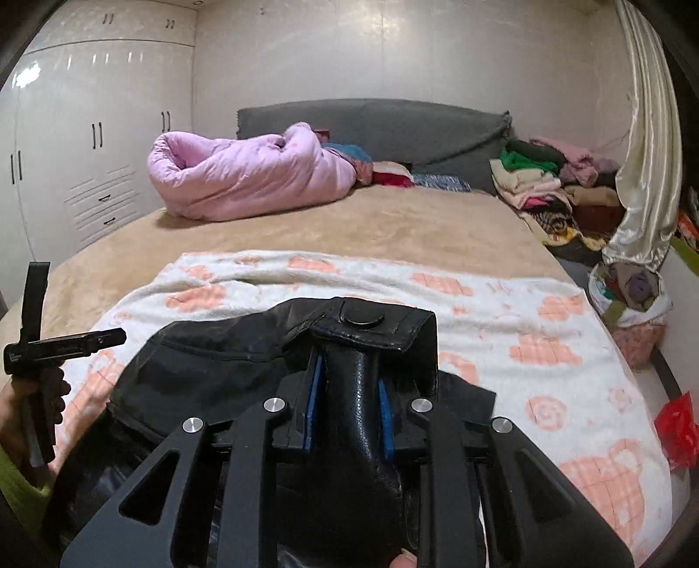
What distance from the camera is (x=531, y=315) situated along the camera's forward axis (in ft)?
1.42

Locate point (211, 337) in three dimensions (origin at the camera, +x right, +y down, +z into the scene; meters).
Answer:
(-0.160, 0.058, 0.281)

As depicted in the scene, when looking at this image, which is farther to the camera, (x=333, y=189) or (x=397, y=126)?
(x=397, y=126)

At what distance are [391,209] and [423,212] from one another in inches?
5.37

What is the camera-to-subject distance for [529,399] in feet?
0.93

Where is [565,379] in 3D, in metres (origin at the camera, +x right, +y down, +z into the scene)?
(0.339, 0.142, 0.297)

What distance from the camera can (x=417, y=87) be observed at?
1572 mm

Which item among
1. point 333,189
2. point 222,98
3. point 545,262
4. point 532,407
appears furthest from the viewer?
point 222,98

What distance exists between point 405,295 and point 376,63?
206.8 centimetres

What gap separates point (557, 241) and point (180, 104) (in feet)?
10.91

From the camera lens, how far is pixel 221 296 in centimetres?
48.2

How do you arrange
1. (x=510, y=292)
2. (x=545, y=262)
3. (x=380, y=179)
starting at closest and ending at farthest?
1. (x=510, y=292)
2. (x=545, y=262)
3. (x=380, y=179)

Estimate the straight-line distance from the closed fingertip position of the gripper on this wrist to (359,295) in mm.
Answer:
372

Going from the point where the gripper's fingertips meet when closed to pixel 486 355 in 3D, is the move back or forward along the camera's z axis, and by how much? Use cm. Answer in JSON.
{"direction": "forward", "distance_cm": 23.3}

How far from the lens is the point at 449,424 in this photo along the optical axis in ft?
0.22

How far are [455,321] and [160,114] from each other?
2859mm

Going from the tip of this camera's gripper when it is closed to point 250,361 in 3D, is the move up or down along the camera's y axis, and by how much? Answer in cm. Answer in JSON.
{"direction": "down", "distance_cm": 3.9}

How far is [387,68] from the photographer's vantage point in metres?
1.55

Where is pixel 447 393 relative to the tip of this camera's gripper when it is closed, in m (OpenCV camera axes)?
(0.116, 0.088, 0.154)

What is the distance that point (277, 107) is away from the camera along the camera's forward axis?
1.79 m

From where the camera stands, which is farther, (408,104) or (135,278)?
(408,104)

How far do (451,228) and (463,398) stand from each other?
0.74 metres

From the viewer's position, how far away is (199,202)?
3.021ft

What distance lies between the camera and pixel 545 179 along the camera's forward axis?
3.613 feet

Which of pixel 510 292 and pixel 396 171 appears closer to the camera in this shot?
pixel 510 292

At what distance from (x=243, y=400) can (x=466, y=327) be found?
35.6 cm

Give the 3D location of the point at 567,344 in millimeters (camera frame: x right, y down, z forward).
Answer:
(401, 104, 360)
